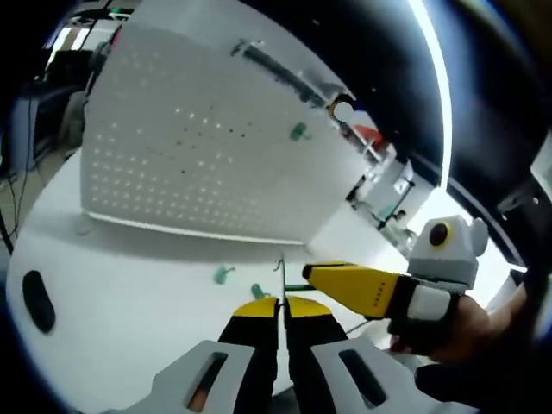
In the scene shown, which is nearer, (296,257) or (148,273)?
(148,273)

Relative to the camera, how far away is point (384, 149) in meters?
4.158

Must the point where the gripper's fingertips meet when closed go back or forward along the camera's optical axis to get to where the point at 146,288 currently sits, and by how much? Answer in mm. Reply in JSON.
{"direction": "forward", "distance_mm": 110}

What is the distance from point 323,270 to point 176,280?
0.310 metres

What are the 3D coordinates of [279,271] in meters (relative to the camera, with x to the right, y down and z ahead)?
(0.003, 0.165, 0.482)

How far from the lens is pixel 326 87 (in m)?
2.668

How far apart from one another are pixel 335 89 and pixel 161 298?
337.7 centimetres

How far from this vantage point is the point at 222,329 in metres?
0.262

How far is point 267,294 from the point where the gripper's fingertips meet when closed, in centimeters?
30.0

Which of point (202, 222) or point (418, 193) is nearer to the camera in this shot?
point (202, 222)

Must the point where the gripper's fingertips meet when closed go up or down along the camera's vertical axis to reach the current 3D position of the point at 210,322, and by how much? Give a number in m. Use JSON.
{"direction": "down", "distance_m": 0.143}

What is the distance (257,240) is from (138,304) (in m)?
0.377

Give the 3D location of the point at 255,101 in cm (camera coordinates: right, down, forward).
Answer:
(-4.1, -19.2, 28.0)

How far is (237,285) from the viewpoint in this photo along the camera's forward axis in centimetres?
36.6

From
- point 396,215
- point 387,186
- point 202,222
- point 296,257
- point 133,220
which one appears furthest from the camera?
point 387,186

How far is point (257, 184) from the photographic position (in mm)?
405

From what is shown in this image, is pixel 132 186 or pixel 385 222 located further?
pixel 385 222

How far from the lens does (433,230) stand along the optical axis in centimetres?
12.9

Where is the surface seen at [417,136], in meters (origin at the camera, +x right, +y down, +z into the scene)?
(3.071, -1.635, 2.943)

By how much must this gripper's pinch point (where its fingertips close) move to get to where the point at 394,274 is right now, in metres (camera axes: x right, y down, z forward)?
(0.064, -0.016, -0.045)

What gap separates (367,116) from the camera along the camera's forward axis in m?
3.437

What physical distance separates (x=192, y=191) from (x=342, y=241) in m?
0.831

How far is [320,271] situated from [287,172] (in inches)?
13.95

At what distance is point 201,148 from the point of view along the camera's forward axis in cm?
29.4

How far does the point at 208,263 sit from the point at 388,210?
238.2 cm

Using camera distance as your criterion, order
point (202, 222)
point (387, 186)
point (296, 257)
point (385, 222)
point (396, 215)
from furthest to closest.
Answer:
point (387, 186) → point (396, 215) → point (385, 222) → point (296, 257) → point (202, 222)

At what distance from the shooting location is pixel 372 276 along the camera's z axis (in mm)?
81
